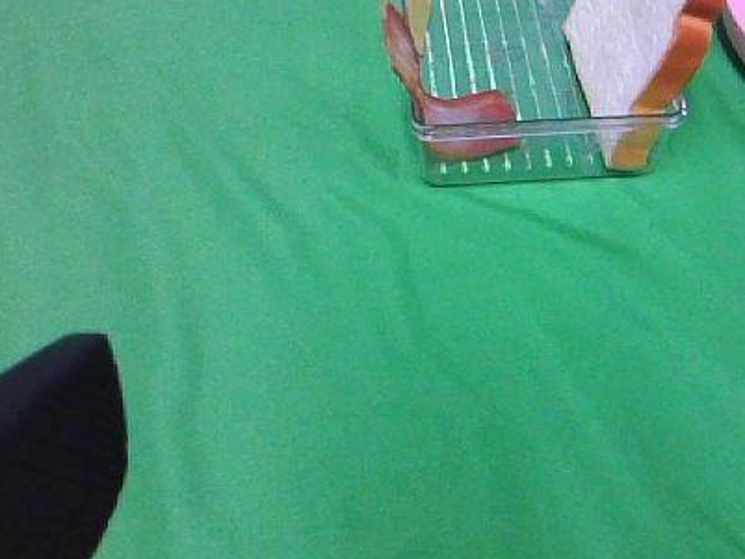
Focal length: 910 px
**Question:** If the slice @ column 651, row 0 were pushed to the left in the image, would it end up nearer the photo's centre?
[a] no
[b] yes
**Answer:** b

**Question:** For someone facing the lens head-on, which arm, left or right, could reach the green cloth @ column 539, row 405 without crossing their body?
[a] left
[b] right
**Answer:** a

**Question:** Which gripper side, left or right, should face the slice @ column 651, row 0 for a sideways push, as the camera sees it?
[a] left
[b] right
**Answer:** b

